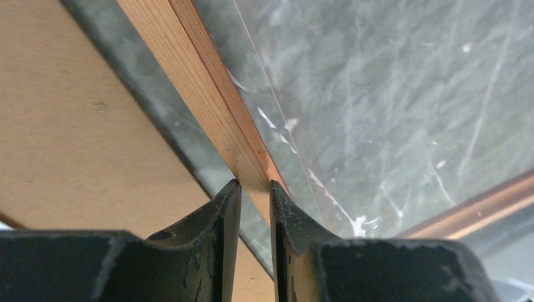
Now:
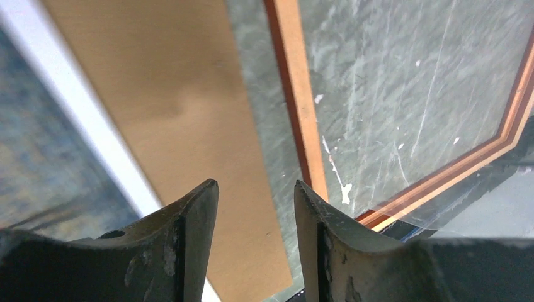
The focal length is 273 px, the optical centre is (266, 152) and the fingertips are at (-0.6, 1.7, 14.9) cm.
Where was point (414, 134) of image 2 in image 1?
[463, 146]
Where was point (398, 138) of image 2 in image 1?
[436, 154]
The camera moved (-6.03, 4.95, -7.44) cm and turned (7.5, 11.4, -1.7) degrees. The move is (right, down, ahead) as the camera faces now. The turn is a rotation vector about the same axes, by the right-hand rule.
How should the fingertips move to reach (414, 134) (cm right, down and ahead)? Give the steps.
In image 1: (463, 146)
Lens distortion: small
With the camera's turn undone = (463, 146) rotated by (-7.5, -11.4, 1.7) degrees = (390, 185)
Disparity in y = 185 − 134 = 51 px
Pixels from centre = 185 − 152 = 33 px
Depth = (focal length × move down − pixels from centre × move ahead) ÷ disparity = (273 × 4.95 − 33 × (-7.44)) ÷ 51 = (1351.35 − (-245.52)) ÷ 51 = 1596.87 ÷ 51 = 31.3 cm
Right of the camera ≈ 17.1 cm
Down from the camera ≈ -2.1 cm
From the fingertips = (right, down, depth) − fingertips = (17.1, -2.1, 31.3) − (-0.6, 1.7, 14.9) = (17.7, -3.8, 16.4) cm
Is that point where the fingertips would close? no
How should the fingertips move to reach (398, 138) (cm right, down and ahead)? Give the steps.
In image 1: (436, 154)
Lens distortion: small
With the camera's turn undone = (436, 154) rotated by (-7.5, -11.4, 1.7) degrees = (369, 192)
Disparity in y = 192 − 138 = 54 px
Pixels from centre = 192 − 152 = 40 px
Depth = (focal length × move down − pixels from centre × move ahead) ÷ disparity = (273 × 4.95 − 40 × (-7.44)) ÷ 54 = (1351.35 − (-297.6)) ÷ 54 = 1648.95 ÷ 54 = 30.5 cm
Right of the camera ≈ 15.0 cm
Down from the camera ≈ -1.7 cm
From the fingertips = (right, down, depth) − fingertips = (15.0, -1.7, 30.5) − (-0.6, 1.7, 14.9) = (15.6, -3.4, 15.6) cm
Is that point where the fingertips would close? no
